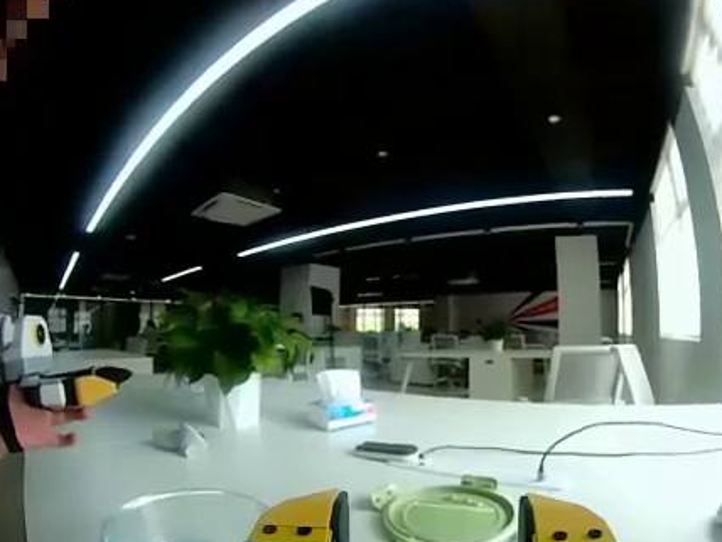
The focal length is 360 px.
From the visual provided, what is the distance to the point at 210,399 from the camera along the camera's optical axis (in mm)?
773

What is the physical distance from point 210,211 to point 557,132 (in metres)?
3.990

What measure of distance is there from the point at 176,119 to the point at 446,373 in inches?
154.13

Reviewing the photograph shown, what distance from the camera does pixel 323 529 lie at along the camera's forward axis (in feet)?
0.244

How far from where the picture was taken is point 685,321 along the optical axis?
2090 millimetres

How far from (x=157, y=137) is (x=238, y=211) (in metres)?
1.891

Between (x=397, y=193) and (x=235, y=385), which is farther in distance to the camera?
(x=397, y=193)

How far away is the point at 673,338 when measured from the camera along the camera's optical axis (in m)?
2.275

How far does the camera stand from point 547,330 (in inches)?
181.47

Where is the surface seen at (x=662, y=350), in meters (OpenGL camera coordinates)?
(3.094, -0.725, -2.679)

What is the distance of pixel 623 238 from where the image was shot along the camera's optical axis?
4493 millimetres

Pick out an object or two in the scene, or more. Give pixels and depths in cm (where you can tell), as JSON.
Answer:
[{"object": "glass container", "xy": [184, 534]}, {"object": "tissue box", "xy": [338, 409], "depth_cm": 76.9}, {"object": "white tabletop", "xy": [640, 495], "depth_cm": 28.7}, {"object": "cable", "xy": [623, 453]}, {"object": "pale green lid", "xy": [446, 517], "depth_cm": 33.3}, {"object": "potted plant", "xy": [230, 352], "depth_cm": 72.1}]

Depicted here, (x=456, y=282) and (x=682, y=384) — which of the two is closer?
(x=682, y=384)

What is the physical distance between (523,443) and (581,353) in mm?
1099

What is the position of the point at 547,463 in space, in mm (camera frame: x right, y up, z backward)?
(299, -315, -467)

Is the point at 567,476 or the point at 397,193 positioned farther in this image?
the point at 397,193

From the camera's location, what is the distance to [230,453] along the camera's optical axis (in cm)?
57.8

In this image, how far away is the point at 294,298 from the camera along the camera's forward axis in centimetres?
534.0
